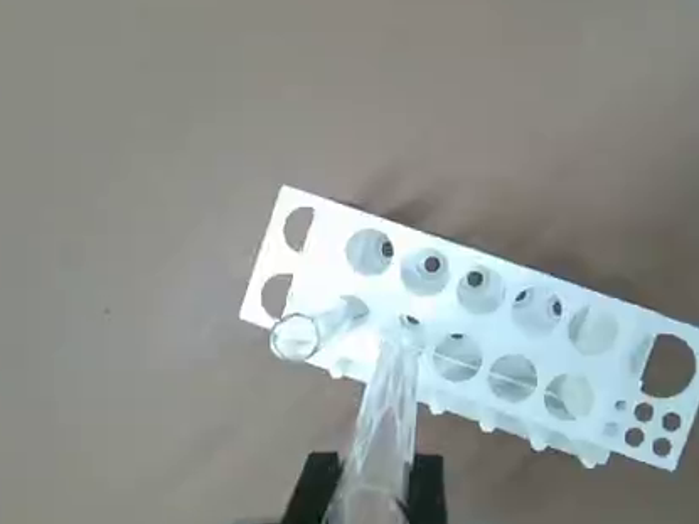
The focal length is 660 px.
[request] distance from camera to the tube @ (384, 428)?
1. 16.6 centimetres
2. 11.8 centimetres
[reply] 1. 16.6 centimetres
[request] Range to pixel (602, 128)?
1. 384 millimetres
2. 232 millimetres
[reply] 1. 384 millimetres
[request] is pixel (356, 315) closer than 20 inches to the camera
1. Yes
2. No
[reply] 1. Yes
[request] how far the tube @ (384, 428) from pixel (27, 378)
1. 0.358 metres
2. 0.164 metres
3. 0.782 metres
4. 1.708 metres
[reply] 1. 0.358 metres
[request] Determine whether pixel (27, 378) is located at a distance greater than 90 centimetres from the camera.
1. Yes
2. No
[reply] 2. No
